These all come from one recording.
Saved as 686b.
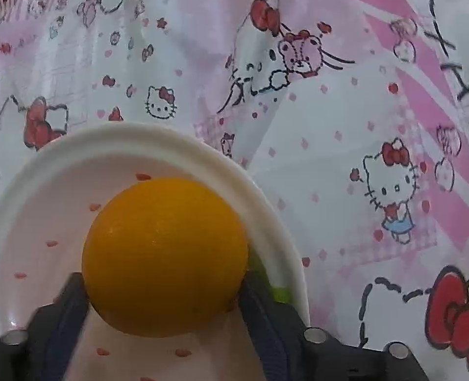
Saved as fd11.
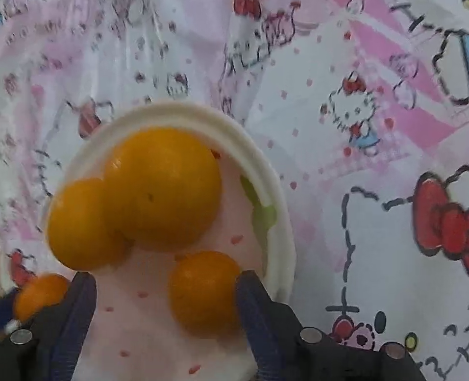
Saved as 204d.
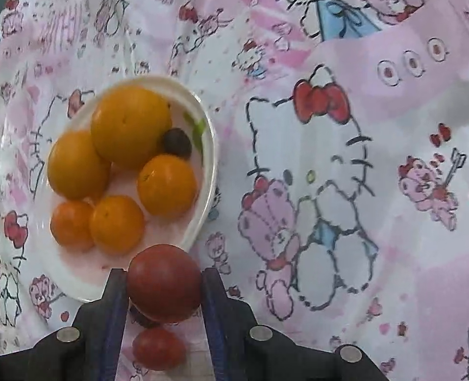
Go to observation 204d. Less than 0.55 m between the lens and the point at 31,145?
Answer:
Yep
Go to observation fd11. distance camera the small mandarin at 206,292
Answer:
0.130 m
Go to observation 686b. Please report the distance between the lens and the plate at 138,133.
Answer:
0.133 m
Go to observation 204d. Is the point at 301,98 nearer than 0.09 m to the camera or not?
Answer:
Nope
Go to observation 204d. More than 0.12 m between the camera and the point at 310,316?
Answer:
Yep
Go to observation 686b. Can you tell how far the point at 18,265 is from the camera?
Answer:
0.154 m
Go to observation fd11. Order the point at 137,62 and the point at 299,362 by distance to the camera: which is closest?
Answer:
The point at 299,362
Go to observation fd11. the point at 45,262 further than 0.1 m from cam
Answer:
Yep
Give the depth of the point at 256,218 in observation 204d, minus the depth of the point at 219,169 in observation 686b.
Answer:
0.063 m
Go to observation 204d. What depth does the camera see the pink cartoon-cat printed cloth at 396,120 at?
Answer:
0.167 m
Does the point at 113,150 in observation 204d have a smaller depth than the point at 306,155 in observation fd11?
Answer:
Nope
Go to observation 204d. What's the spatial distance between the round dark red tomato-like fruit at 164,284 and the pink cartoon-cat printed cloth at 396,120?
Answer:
0.162 m
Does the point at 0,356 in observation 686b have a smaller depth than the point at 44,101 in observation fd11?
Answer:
Yep
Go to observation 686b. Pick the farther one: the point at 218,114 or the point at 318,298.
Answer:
The point at 218,114
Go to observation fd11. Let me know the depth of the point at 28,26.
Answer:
0.298 m
